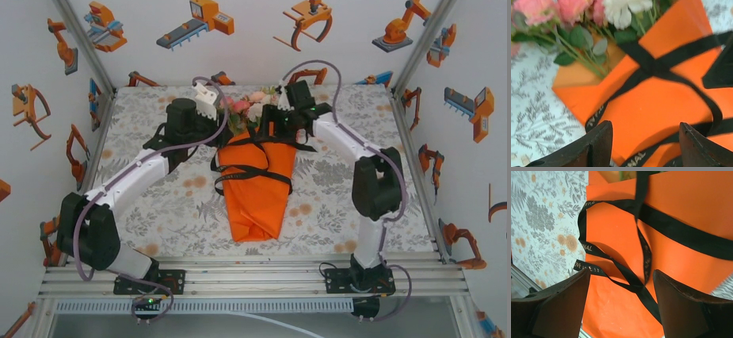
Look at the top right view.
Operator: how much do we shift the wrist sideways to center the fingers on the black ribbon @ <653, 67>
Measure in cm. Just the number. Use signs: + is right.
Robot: +1.2
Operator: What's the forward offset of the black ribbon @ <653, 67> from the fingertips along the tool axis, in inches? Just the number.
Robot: 6.3
